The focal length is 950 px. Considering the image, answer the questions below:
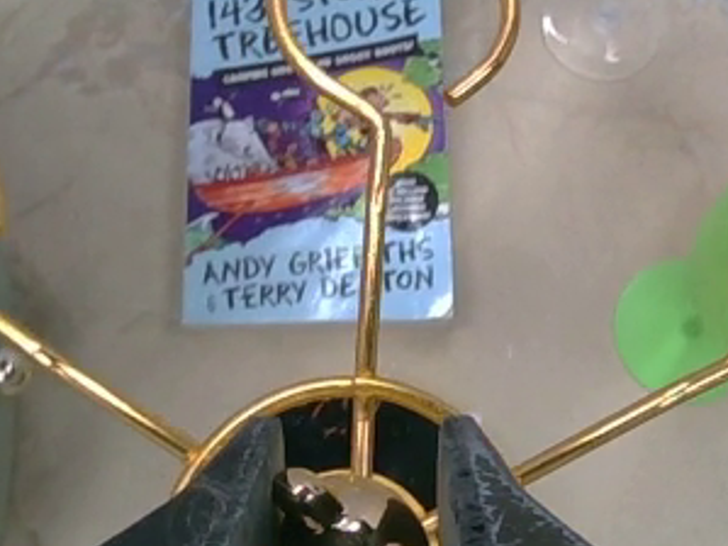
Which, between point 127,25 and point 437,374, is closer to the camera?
point 437,374

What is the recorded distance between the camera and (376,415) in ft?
0.554

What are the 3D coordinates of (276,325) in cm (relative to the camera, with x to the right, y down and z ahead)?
(-4.3, 2.6, 47.3)

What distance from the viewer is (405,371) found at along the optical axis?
0.471 metres

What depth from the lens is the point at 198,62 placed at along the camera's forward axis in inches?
19.34

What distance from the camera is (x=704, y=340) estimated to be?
1.539ft

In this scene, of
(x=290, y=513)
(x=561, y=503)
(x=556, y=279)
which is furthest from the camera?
(x=556, y=279)

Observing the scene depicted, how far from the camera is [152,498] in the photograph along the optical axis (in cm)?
45.2

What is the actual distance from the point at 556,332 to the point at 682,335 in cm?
6.4

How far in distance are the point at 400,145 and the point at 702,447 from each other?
21.4 centimetres

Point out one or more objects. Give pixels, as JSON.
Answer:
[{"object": "rack", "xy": [373, 213]}]

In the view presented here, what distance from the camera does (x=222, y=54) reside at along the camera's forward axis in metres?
0.493

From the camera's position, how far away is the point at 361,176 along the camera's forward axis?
0.476 meters

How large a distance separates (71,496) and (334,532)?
0.354m

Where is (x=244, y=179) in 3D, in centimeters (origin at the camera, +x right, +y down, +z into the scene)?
(-5.9, -4.6, 47.5)

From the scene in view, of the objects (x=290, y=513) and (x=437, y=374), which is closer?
(x=290, y=513)

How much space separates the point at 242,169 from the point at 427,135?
9.4 cm

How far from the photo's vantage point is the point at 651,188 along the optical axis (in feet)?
1.644
